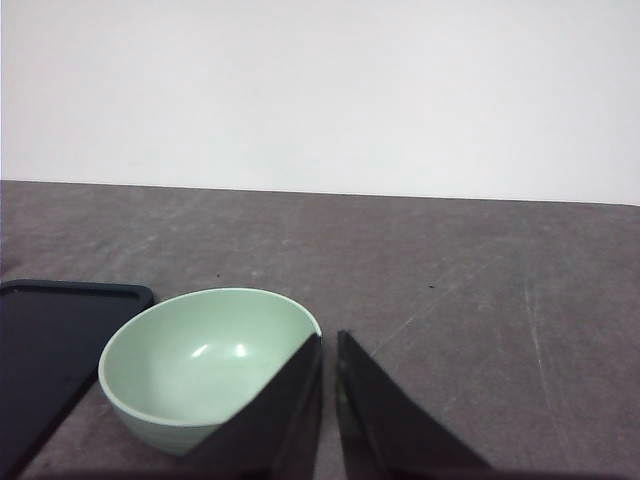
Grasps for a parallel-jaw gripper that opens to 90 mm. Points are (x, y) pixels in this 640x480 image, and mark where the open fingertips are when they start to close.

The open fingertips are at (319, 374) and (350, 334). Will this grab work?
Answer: No

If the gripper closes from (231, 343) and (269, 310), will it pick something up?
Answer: Yes

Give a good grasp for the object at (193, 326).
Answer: [[90, 471], [168, 414]]

